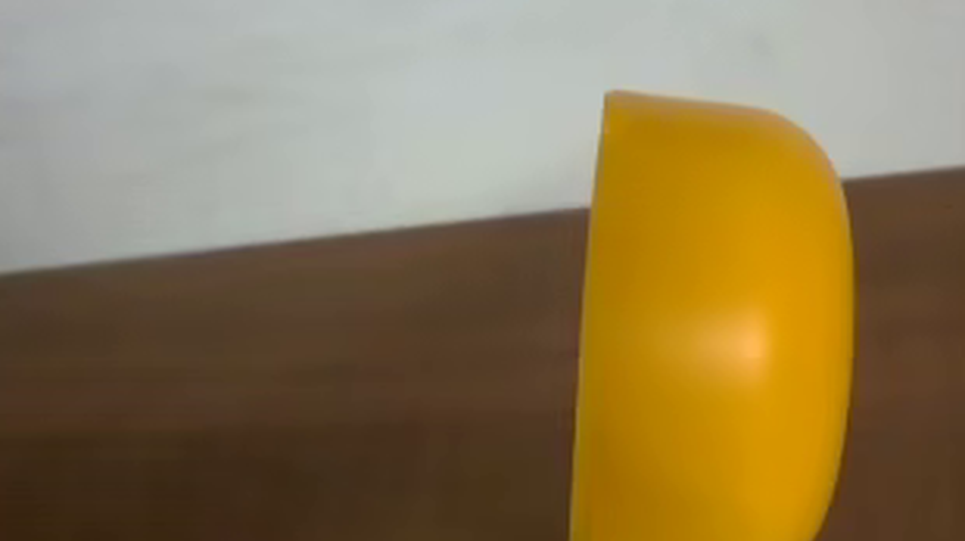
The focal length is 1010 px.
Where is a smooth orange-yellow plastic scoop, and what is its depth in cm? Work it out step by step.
Position in the image: (717, 275)
Edges: (581, 380), (846, 397)
Size in the image = √((846 − 581)² + (397 − 380)²) = 266 px
Physical size ≈ 2.7 cm
Depth = focal length × physical size / size in the image = 1010 × 2.7 / 266 = 10.3 cm
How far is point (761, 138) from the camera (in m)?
0.110
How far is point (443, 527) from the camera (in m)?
0.498
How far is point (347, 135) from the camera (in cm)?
60.0
